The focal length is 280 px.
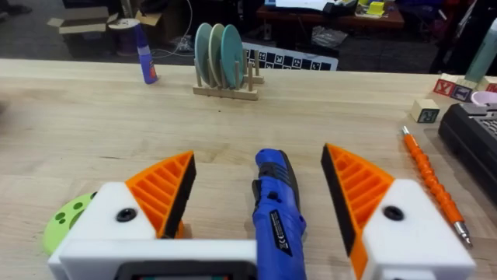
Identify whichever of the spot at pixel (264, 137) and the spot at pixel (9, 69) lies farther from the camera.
the spot at pixel (9, 69)
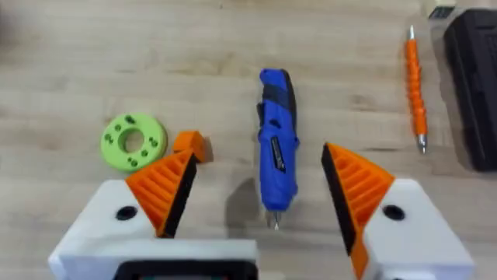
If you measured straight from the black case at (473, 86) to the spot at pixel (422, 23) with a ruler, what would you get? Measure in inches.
about 5.7 inches
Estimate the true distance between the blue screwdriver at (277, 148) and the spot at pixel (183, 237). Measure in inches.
about 6.9 inches
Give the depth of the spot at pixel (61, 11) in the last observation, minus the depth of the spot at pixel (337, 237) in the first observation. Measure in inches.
6.9 inches
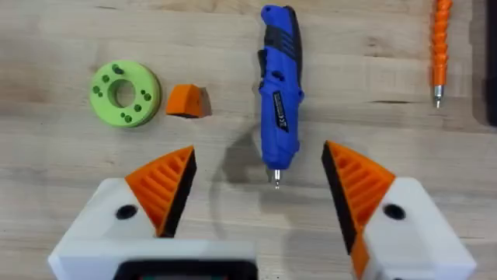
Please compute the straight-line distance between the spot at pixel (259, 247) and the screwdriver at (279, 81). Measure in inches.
about 8.8 inches
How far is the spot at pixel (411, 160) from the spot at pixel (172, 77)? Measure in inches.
about 13.4 inches
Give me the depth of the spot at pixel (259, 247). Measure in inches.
about 15.2 inches
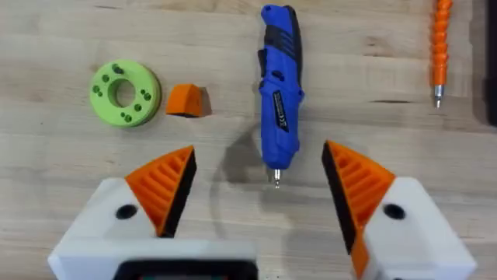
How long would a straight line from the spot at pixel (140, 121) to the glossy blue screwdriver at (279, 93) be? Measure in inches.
about 7.3 inches
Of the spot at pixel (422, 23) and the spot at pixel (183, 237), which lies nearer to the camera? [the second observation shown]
the spot at pixel (183, 237)
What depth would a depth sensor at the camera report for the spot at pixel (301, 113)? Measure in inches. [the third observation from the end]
about 16.8 inches
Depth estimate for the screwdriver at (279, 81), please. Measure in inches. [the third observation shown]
about 13.5 inches
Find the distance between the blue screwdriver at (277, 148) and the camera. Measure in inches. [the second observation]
about 14.5 inches
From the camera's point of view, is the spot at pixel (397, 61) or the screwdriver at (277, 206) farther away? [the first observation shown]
the spot at pixel (397, 61)
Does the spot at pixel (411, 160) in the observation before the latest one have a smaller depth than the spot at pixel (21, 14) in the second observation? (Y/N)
Y
